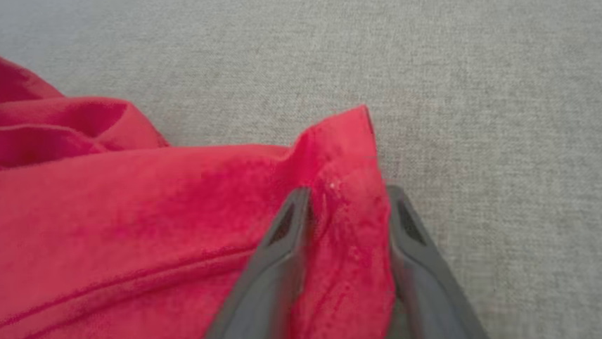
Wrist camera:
> Next: the surface at <72, 84> or the surface at <518, 34>, which is closer to the camera?
surface at <518, 34>
> Next: the surface at <120, 69> or the surface at <536, 234>, which is closer to the camera?
surface at <536, 234>
> Next: the surface at <520, 121> or the surface at <176, 84>, which is closer to the camera?
surface at <520, 121>
> Find the distance between the surface at <574, 278> and the camera. Use inches. Round it.
3
> So how far is the surface at <120, 69> from the surface at <536, 234>? Use inches. Round it.
8
> Estimate, in the real 3D scene, the distance from the surface at <72, 84> to the surface at <518, 34>. Use inches. Round it.
8
> how far the surface at <574, 278> from the surface at <176, 84>
Use inches. Round it.
6
